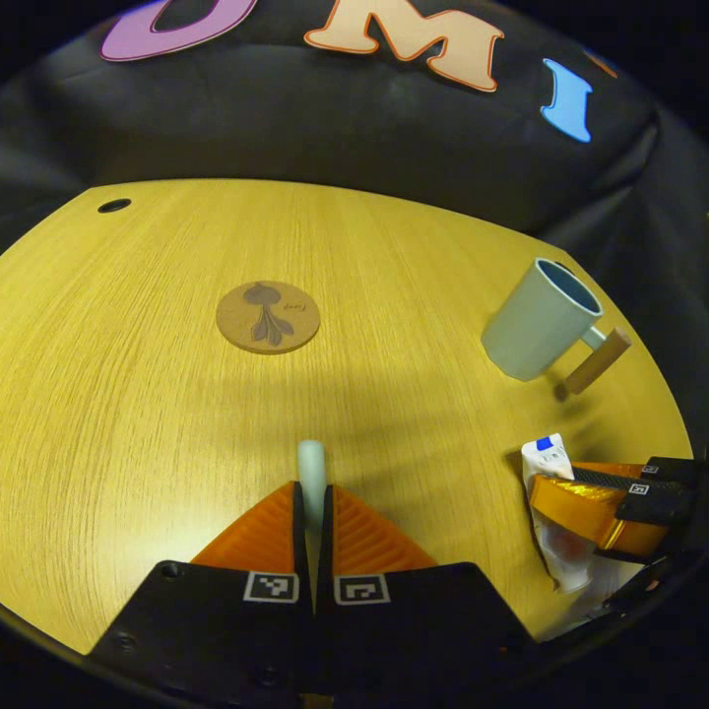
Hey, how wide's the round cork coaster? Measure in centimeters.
8 cm
